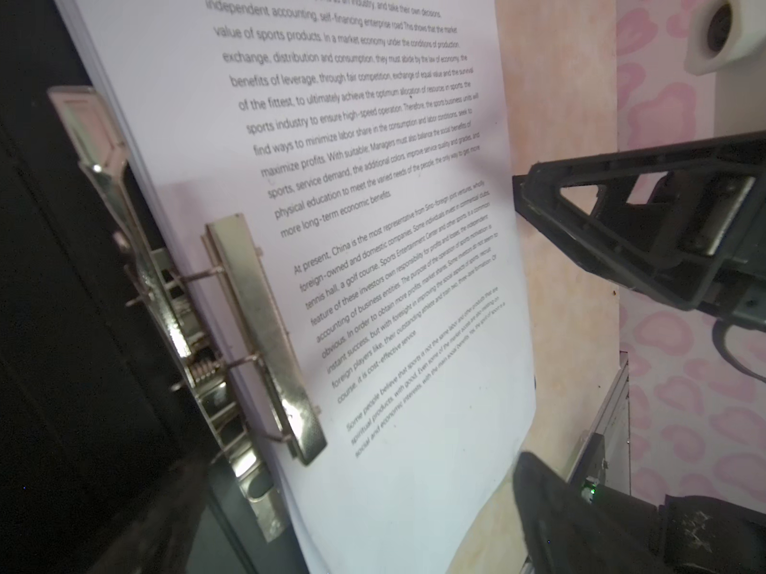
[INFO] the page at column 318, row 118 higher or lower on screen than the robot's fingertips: Higher
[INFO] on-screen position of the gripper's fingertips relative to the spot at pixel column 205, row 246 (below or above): Below
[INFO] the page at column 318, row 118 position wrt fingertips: Left by 0.01 m; up by 0.09 m; forward by 0.07 m
